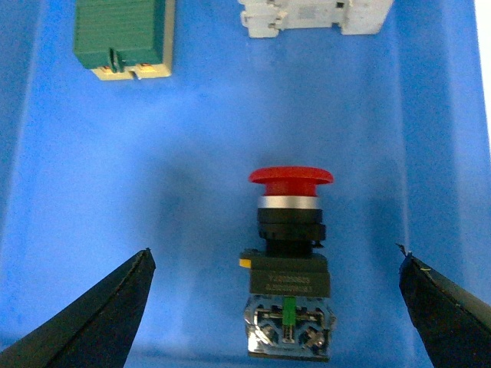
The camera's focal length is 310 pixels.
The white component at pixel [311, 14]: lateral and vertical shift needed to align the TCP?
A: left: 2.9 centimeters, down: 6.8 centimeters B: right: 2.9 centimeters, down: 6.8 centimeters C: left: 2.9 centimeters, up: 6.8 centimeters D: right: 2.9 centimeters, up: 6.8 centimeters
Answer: D: right: 2.9 centimeters, up: 6.8 centimeters
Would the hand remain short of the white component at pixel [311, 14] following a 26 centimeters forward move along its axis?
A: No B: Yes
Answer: A: No
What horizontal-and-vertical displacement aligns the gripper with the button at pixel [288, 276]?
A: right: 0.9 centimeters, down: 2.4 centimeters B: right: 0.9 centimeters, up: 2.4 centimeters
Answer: A: right: 0.9 centimeters, down: 2.4 centimeters
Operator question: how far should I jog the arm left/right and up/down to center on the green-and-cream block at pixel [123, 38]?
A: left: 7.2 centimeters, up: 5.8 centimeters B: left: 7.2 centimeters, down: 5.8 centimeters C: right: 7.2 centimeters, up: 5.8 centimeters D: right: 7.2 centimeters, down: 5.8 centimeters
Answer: A: left: 7.2 centimeters, up: 5.8 centimeters
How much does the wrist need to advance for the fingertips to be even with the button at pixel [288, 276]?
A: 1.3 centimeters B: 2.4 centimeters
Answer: A: 1.3 centimeters
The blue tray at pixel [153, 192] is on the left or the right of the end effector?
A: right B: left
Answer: B: left
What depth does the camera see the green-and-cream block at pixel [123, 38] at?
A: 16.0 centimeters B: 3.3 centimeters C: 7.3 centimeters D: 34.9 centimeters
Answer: A: 16.0 centimeters
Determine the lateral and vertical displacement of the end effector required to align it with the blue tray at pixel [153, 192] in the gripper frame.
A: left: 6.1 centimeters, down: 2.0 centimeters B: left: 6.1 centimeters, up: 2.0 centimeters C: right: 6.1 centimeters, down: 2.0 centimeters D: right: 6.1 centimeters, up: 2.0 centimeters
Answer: A: left: 6.1 centimeters, down: 2.0 centimeters
